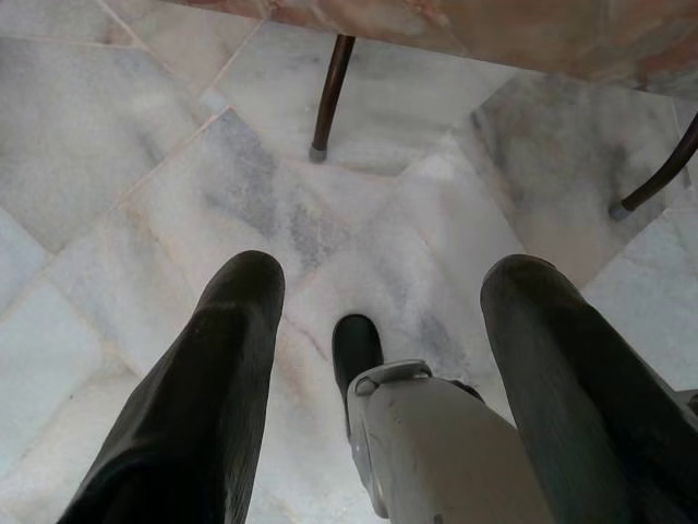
camera distance pixel x=588, y=227 minus pixel x=163, y=374 = 24 in
distance from camera to the marble floor @ x=165, y=185 = 25 in
pixel x=337, y=49 vs pixel x=243, y=173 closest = Pixel x=337, y=49
range to pixel x=194, y=54 = 25 in
distance camera to pixel x=99, y=403 = 24 in
pixel x=39, y=56 distance from viewpoint = 25 in
